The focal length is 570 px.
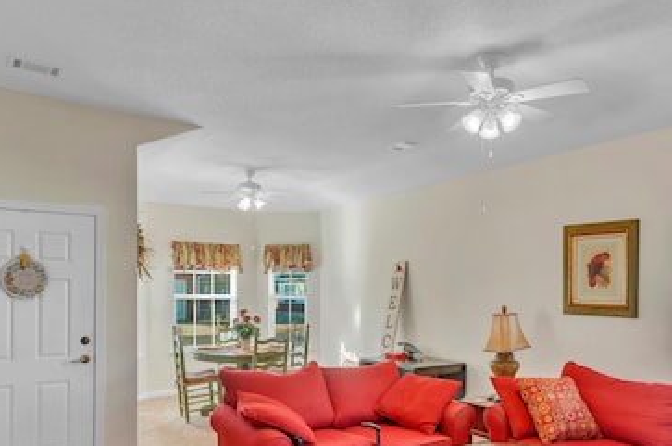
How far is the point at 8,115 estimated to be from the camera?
13.7ft

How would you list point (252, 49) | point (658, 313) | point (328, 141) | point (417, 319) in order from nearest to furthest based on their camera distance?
point (252, 49), point (658, 313), point (328, 141), point (417, 319)

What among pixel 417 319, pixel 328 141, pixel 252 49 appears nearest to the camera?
pixel 252 49

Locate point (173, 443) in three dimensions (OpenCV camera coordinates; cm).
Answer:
(-149, 203, 514)

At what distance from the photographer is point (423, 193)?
21.2 ft

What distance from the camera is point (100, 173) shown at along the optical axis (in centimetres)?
445

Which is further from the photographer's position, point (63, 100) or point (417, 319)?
point (417, 319)

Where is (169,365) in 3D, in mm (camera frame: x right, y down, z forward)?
(-2168, 1885, 7449)

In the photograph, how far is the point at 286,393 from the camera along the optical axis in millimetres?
3715

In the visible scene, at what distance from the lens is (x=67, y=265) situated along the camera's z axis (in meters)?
4.26

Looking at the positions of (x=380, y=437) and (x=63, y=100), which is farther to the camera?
(x=63, y=100)

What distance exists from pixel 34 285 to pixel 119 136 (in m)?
1.27

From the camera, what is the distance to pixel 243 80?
3762 mm

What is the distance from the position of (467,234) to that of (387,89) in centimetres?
243

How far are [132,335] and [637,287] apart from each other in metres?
3.90

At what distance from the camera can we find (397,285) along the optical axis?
22.1 ft

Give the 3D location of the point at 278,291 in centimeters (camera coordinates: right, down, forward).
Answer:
(-83, 103, 835)

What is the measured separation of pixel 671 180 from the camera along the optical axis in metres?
4.05

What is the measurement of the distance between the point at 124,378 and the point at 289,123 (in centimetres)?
234

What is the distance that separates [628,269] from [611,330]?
1.66 feet

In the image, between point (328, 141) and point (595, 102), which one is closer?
point (595, 102)

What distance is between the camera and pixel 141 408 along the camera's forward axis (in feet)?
22.0

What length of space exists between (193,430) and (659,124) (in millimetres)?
4940
